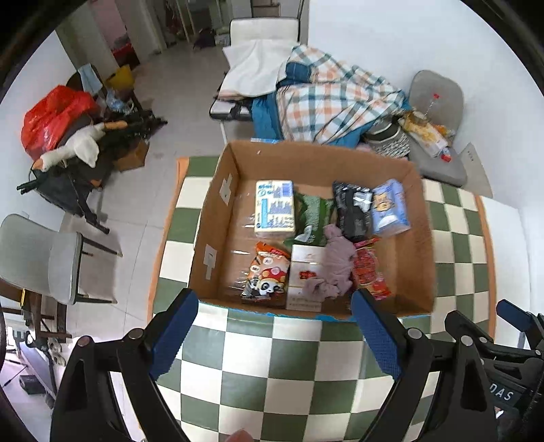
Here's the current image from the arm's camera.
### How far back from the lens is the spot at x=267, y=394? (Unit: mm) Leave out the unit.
275

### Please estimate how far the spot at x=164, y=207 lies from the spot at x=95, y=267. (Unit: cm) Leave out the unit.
73

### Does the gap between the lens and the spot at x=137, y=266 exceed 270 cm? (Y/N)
N.

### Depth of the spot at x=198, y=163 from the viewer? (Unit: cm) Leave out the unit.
44

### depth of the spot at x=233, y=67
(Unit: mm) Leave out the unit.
887

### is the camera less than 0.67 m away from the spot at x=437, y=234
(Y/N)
Y.

